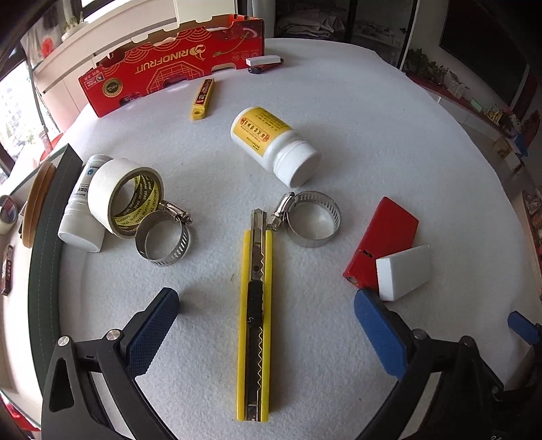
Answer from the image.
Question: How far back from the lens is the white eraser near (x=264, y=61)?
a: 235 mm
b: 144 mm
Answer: a

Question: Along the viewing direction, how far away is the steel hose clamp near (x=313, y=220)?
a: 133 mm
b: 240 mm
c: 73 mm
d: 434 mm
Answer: a

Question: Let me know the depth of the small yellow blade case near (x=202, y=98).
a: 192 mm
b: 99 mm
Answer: a

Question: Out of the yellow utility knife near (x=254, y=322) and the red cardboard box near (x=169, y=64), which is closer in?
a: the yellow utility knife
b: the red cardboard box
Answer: a

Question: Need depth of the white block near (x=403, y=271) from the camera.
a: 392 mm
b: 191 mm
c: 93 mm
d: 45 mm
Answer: c

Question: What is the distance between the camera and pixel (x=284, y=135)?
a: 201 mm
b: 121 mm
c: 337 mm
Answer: b

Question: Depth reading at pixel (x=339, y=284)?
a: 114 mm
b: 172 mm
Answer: a

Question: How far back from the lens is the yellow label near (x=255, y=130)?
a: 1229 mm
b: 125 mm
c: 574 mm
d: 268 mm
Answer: b

